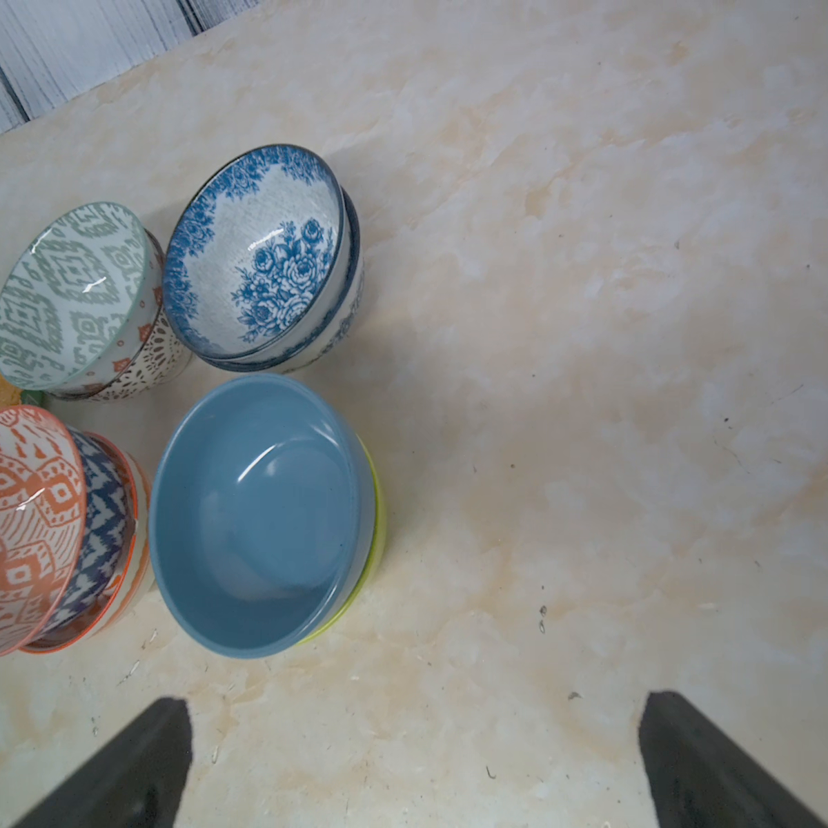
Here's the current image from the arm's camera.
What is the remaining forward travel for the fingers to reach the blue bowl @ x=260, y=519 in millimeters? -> approximately 136 millimeters
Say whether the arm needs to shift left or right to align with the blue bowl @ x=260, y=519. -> left
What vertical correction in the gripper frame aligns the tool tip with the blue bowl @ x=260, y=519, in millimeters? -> 62 millimeters down
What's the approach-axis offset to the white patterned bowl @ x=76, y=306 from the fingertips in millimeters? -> approximately 244 millimeters
